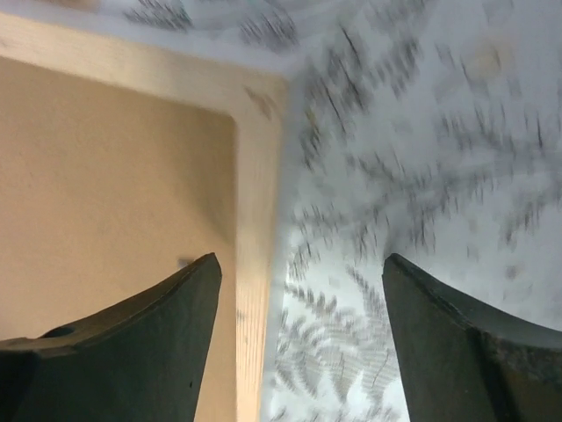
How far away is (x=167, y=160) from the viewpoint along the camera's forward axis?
0.499ft

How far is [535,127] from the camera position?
0.103 meters

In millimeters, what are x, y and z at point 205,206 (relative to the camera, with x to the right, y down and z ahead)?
(-31, -2, 158)

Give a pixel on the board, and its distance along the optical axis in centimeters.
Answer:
(77, 176), 17.7 centimeters

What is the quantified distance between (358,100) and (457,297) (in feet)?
0.213

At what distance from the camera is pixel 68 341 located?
2.68 inches

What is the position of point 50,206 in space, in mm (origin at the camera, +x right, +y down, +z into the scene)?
(-117, -2, 198)

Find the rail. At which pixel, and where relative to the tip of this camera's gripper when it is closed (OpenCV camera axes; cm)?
(256, 176), offset (-1.6, -3.2, -2.0)

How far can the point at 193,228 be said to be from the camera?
0.551ft

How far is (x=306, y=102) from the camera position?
12.5 centimetres

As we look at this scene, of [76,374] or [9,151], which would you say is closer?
[76,374]

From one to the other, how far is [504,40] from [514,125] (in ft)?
0.079

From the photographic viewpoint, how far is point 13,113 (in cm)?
16.9

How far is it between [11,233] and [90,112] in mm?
122

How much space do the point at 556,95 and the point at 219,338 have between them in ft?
0.613

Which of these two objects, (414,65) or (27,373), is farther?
(414,65)

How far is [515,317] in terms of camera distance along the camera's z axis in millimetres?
79

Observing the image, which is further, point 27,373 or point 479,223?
point 479,223

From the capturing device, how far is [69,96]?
0.152m
